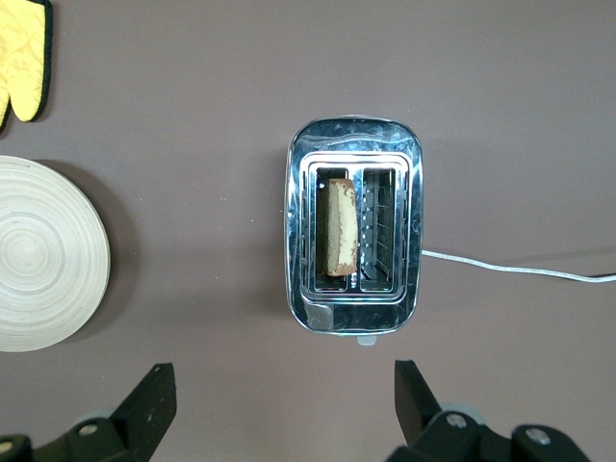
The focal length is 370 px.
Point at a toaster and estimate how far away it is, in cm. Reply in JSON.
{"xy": [369, 302], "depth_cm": 42.2}
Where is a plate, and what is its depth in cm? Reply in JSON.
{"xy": [54, 244], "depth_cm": 58.5}
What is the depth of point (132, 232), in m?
0.596
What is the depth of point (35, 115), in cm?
56.7
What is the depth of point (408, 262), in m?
0.422
